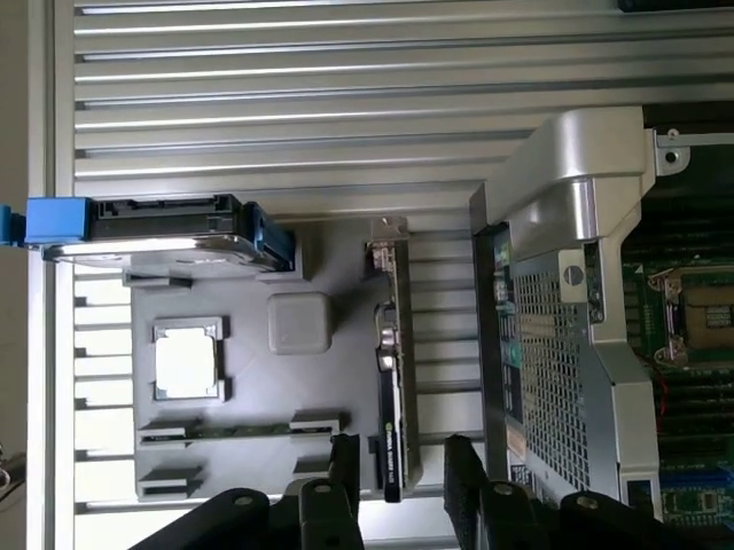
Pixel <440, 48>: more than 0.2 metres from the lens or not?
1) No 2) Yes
2
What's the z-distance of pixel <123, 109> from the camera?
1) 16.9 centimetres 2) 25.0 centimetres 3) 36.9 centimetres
3
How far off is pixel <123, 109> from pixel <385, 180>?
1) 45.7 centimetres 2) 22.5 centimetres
2
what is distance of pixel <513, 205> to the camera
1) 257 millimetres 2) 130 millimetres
1
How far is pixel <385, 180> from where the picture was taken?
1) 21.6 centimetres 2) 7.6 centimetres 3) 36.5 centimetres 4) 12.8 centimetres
3
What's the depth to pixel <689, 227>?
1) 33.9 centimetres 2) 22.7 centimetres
1
